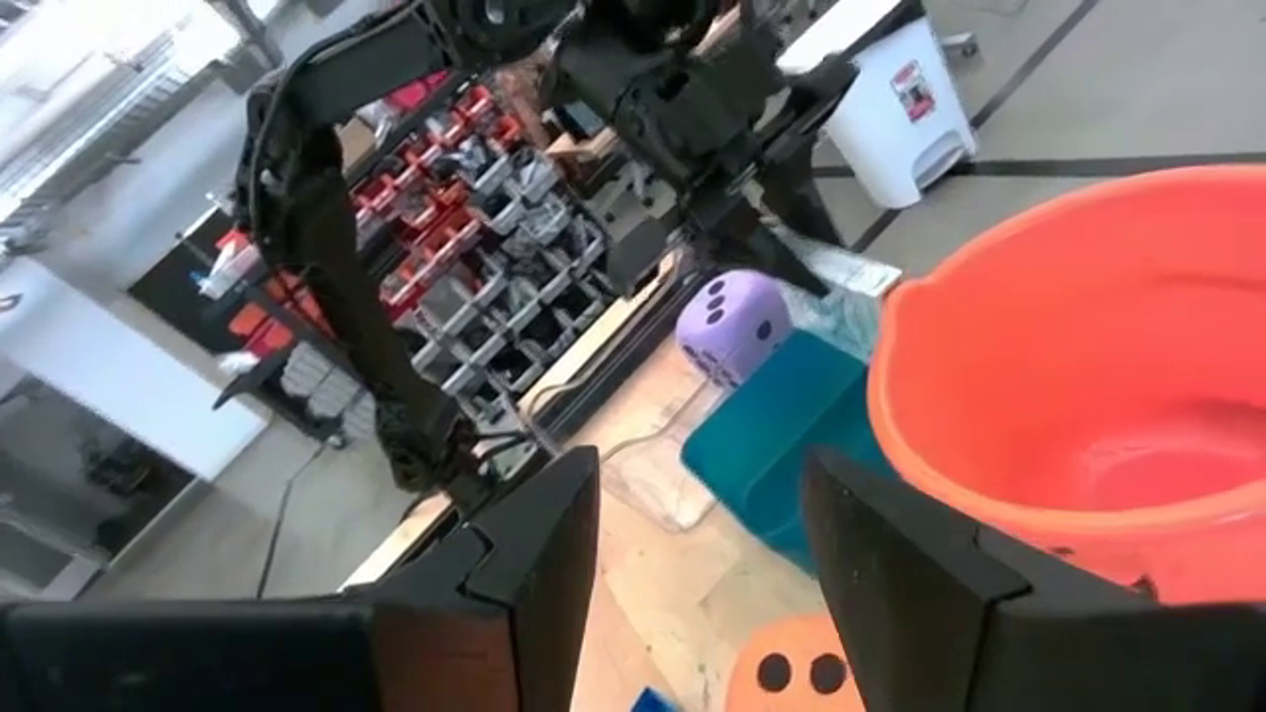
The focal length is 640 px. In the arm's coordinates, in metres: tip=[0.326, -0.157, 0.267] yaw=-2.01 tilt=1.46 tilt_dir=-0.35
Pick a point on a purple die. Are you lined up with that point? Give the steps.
Purple die: at (736, 319)
Spot straight below the gripper: below the picture
Gap right in the picture ≈ -0.036 m
Gap up in the picture ≈ 0.366 m
Picture right, in the arm's axes = (cos(yaw), sin(yaw)) = (cos(-2.01), sin(-2.01)) = (-0.425, -0.905)
Picture up, in the arm's axes = (-sin(yaw), cos(yaw)) = (0.905, -0.425)
Move = gap right × picture right + gap up × picture up = -0.036 × (-0.425, -0.905) + 0.366 × (0.905, -0.425) = (0.347, -0.123) m
Goal = tip + move = (0.326, -0.157) + (0.347, -0.123) = (0.673, -0.280) m
Length of the move = √(0.347² + (-0.123)²) = 0.368 m
Lined up (within 0.02 m)? 0.368 ≥ 0.02, so no
